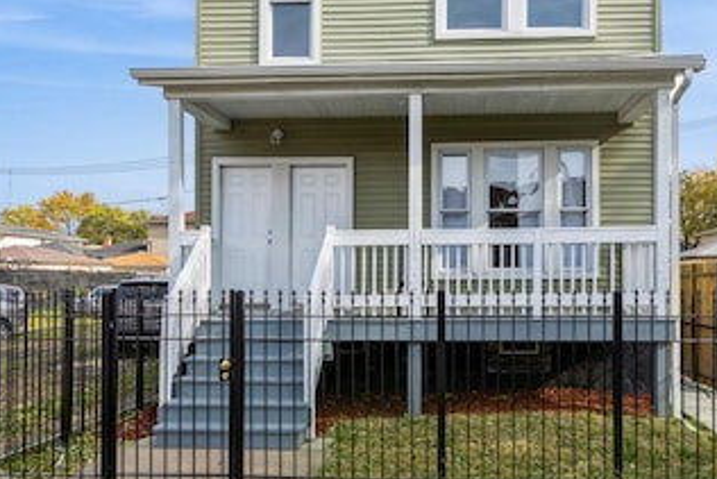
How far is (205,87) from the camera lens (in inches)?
385

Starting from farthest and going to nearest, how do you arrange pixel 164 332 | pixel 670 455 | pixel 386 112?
pixel 386 112 > pixel 164 332 > pixel 670 455

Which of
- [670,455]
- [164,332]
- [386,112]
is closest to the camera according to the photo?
[670,455]

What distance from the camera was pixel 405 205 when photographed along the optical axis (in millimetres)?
11671

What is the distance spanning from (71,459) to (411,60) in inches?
286

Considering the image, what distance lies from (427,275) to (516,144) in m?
2.55

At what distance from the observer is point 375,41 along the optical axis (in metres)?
11.6

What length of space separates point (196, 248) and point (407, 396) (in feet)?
10.9

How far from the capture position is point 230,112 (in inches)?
441

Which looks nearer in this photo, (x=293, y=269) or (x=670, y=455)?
(x=670, y=455)

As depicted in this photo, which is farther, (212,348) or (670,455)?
(212,348)

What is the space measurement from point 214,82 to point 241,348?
14.6 ft

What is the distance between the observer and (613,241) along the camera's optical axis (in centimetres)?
905

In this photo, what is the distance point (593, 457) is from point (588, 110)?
19.0ft

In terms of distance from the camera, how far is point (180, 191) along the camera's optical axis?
9867 millimetres

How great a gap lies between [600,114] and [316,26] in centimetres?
452

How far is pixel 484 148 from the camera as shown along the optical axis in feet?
37.6

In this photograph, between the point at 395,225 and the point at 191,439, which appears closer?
the point at 191,439

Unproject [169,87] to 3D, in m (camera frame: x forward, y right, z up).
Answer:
(9.78, -2.38, 1.94)

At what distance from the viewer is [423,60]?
11.5 meters

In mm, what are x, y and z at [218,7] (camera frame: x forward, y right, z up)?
(11957, -2156, 3630)

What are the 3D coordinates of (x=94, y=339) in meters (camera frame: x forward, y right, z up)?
(7.48, -2.51, -0.95)

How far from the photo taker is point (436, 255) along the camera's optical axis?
31.1ft
